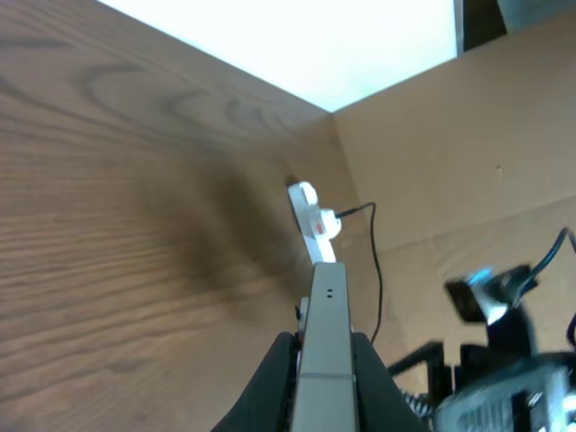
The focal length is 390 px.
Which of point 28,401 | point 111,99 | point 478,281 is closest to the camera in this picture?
point 28,401

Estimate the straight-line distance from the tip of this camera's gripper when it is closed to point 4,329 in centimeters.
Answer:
24.2

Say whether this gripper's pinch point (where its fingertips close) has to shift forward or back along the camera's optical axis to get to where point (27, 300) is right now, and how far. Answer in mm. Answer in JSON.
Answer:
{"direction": "forward", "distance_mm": 174}

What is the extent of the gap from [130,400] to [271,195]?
14.65 inches

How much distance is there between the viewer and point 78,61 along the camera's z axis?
36.8cm

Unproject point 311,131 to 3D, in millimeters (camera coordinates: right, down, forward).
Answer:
(56, -195, 898)

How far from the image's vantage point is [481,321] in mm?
297

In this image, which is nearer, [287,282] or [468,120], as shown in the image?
[287,282]

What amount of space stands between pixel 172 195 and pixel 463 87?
0.806 metres

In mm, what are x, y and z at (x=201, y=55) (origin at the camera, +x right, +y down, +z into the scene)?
(-122, -228, 566)

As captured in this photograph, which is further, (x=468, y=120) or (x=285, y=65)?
(x=468, y=120)

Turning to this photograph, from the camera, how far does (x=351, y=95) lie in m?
1.000

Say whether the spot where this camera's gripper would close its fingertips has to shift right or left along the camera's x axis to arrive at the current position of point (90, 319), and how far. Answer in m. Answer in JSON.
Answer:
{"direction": "left", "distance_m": 0.153}

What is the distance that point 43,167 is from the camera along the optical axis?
30.8cm

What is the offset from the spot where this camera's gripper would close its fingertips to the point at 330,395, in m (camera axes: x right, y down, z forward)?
(-0.001, -0.001, -0.025)

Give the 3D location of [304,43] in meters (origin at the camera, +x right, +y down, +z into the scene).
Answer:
(0.028, -0.288, 0.650)

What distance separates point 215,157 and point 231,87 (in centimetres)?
16.2

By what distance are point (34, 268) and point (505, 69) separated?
993 mm

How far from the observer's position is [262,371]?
0.241ft

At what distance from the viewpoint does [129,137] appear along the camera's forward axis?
394mm

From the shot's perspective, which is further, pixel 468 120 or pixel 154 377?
pixel 468 120

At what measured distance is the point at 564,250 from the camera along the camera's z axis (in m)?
0.855

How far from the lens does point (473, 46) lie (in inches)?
35.87

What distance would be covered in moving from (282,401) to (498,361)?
0.282 m

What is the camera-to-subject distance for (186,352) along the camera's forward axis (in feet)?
1.216

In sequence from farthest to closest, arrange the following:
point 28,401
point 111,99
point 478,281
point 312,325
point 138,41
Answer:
point 138,41, point 111,99, point 478,281, point 28,401, point 312,325

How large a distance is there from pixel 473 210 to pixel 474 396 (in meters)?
0.802
